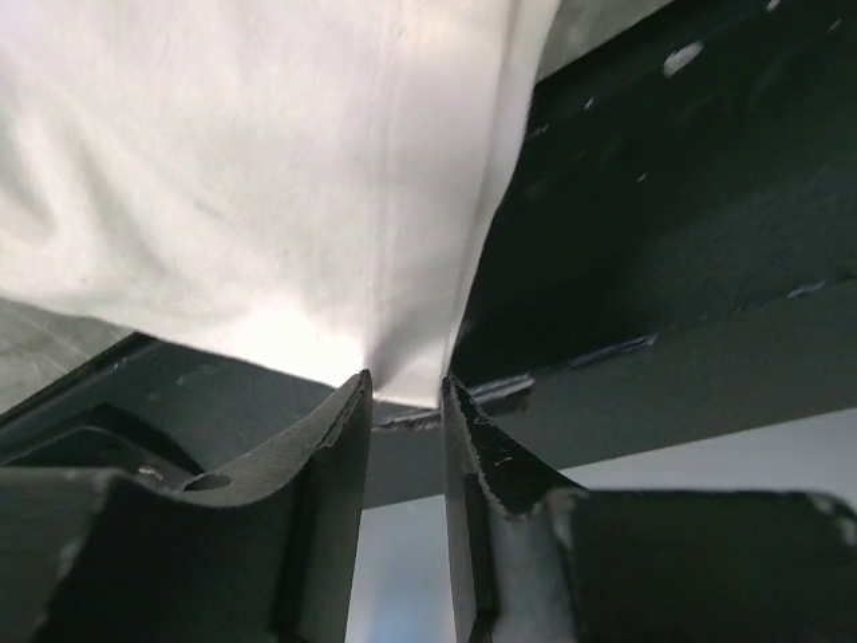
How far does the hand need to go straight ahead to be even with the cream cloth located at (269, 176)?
1.1 cm
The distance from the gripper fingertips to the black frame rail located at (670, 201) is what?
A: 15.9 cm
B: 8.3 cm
B
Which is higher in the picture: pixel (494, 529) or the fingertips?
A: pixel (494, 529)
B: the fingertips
B
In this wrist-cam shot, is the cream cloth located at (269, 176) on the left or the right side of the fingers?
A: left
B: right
A
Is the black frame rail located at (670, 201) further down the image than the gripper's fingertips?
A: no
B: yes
A
